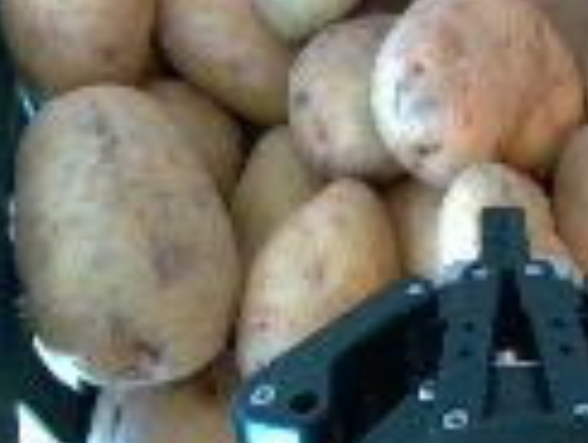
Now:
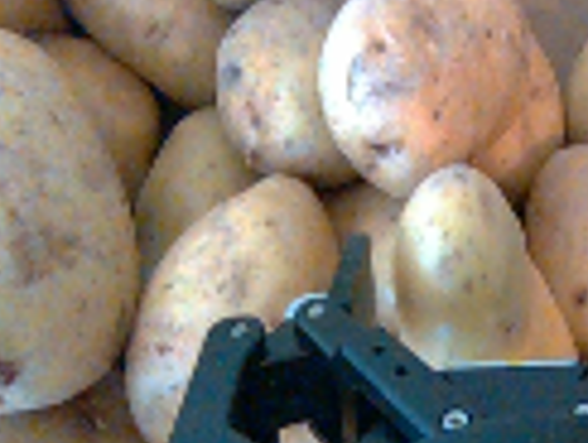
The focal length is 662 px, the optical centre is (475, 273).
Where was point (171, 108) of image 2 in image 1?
[250, 128]
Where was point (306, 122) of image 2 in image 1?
[362, 133]
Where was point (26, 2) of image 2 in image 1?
[135, 58]
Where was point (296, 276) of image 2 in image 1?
[362, 261]
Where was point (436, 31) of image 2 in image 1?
[464, 49]
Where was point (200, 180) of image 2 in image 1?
[281, 188]
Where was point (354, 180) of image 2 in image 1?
[404, 176]
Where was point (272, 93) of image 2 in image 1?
[334, 112]
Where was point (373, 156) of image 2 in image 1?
[418, 157]
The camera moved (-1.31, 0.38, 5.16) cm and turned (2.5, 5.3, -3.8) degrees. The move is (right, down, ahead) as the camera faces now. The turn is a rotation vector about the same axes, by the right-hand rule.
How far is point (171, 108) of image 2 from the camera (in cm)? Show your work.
Match in image 1: (250, 128)
Lens distortion: too large to triangulate
Depth ≈ 31.2 cm
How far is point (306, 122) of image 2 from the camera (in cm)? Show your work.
Match in image 1: (362, 133)
Lens distortion: too large to triangulate
Depth ≈ 25.6 cm
